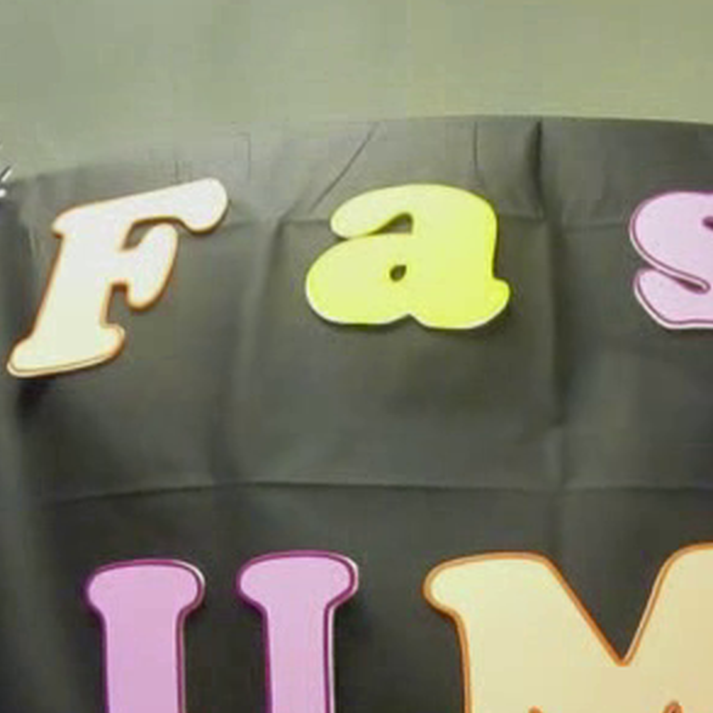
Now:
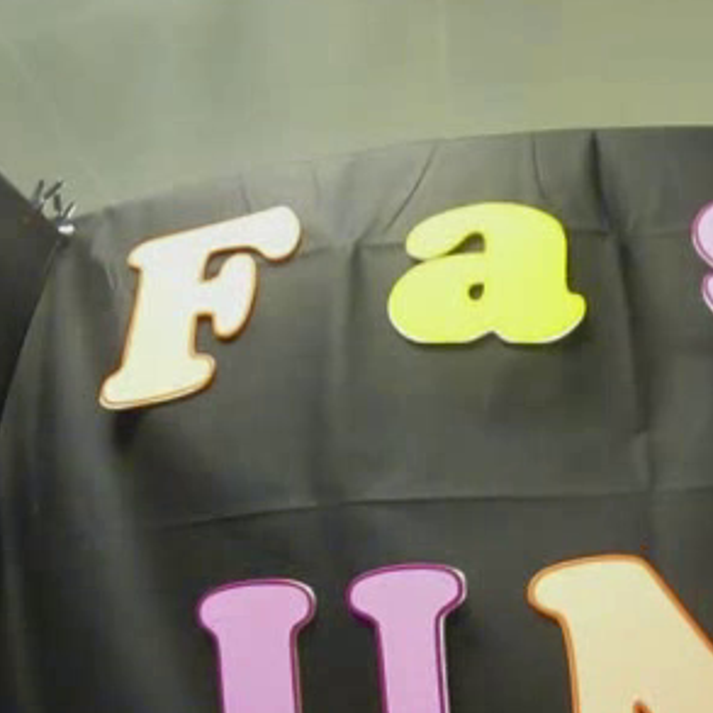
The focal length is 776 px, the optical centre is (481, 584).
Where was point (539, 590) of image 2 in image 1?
[436, 585]
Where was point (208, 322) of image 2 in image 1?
[122, 292]
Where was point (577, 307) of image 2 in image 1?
[502, 295]
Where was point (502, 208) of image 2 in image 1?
[435, 190]
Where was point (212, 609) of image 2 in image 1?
[101, 588]
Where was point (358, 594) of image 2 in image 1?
[249, 580]
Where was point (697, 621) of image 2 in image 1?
[601, 627]
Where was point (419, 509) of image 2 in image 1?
[319, 495]
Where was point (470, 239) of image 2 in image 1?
[398, 220]
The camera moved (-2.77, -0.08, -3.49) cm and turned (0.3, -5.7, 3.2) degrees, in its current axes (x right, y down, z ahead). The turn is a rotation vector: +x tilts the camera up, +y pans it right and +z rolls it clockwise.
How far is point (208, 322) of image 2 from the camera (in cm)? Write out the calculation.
In image 1: (122, 292)
Lens distortion: too large to triangulate
Estimated depth ≈ 88.1 cm
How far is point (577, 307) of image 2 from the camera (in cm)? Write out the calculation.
In image 1: (502, 295)
Lens distortion: too large to triangulate
Estimated depth ≈ 81.6 cm
